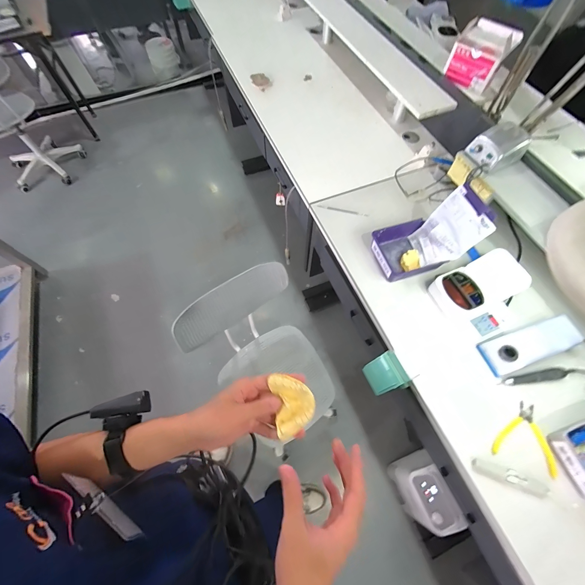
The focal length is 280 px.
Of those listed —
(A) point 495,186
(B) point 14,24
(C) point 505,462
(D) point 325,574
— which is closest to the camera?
(D) point 325,574

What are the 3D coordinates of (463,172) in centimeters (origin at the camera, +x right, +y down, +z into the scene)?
(51.7, -36.3, 85.7)

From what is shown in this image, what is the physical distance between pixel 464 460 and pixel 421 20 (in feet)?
6.13

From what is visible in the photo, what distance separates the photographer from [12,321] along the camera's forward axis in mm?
1520

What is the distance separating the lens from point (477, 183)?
32.10 inches

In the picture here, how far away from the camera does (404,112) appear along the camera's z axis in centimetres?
109.0

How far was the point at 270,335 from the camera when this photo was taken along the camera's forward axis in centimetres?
113.7

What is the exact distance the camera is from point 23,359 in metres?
1.57

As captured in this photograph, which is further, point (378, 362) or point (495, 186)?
point (495, 186)

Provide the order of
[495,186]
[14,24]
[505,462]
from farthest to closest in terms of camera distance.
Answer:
[14,24]
[495,186]
[505,462]

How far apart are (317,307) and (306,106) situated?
1036mm

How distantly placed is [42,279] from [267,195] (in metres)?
1.53

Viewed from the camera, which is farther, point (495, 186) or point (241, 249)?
point (241, 249)

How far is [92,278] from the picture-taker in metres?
1.76

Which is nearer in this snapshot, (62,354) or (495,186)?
(495,186)

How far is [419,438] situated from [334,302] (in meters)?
0.80

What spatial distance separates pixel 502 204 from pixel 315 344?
1.13m

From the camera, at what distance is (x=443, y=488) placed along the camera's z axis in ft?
3.41

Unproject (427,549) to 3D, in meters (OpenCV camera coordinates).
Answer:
(0.600, 1.140, 1.258)

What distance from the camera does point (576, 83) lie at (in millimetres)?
779

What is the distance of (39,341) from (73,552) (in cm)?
189.5

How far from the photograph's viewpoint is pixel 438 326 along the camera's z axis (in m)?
0.77

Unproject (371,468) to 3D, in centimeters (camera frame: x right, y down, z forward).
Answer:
(39.9, 88.7, 143.3)
